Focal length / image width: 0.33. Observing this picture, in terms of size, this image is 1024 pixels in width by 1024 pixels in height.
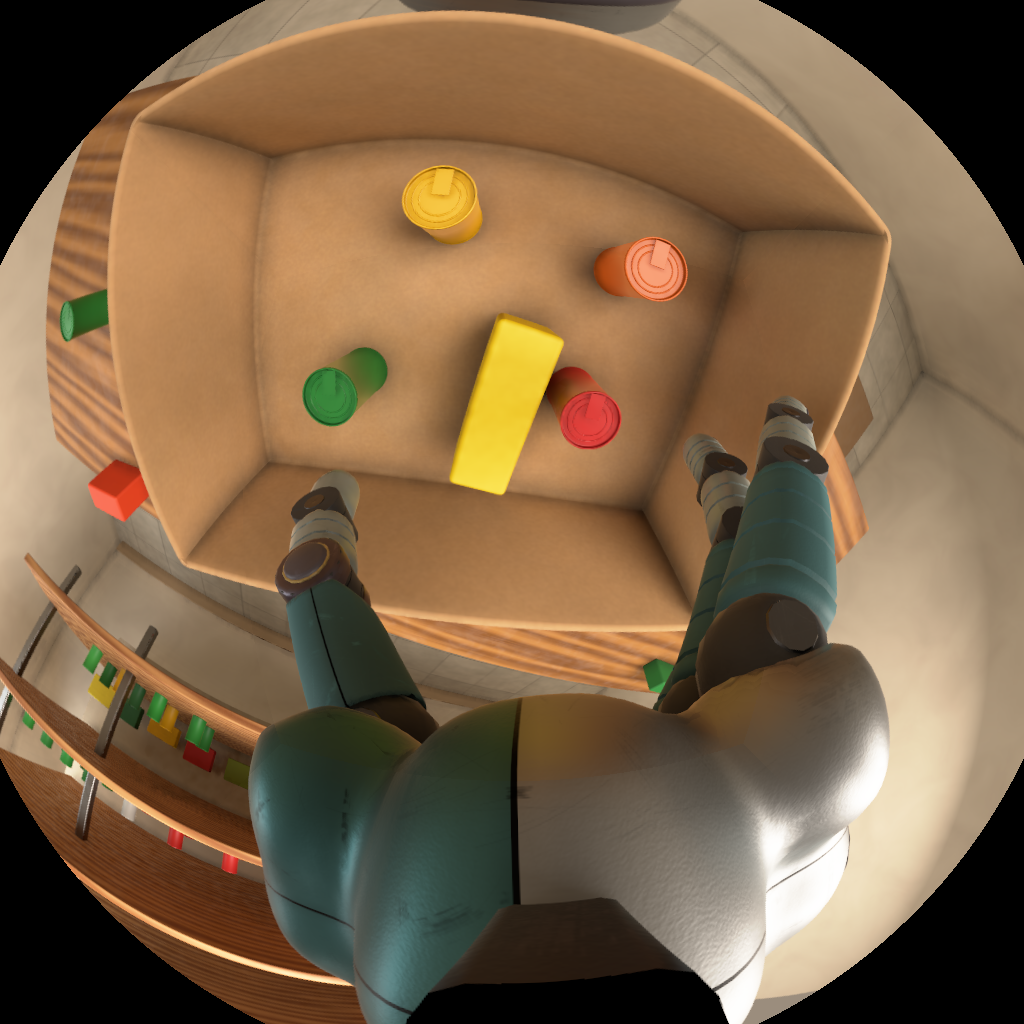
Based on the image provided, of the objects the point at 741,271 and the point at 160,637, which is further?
the point at 160,637

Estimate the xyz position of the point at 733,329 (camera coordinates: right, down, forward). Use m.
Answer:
(0.249, -0.205, 0.290)

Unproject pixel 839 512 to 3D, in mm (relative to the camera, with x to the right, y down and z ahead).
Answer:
(747, 1, 527)

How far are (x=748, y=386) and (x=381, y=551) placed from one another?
410mm

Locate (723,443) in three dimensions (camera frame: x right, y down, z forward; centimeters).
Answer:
(22.8, -7.4, 31.6)

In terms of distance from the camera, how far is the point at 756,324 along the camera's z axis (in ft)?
0.830

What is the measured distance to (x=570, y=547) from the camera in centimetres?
38.6

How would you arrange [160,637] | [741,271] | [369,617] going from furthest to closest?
[160,637]
[741,271]
[369,617]

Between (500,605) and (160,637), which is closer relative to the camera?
(500,605)

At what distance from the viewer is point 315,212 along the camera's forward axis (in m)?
0.225

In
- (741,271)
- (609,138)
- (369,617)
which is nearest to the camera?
(369,617)

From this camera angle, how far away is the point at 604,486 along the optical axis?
0.458 metres

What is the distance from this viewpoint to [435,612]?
0.924ft

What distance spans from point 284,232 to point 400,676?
1.471ft

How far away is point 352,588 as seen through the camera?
5.22 inches

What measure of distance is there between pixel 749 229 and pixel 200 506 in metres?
0.685

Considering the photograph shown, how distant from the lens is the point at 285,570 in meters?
0.118

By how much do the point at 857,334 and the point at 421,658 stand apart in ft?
7.939

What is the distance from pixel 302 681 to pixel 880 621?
215.0 cm

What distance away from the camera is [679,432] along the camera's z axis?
40.4cm

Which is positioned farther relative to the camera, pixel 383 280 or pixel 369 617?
pixel 383 280

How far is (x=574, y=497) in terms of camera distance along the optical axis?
1.533 ft

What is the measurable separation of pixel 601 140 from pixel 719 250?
7.66 inches
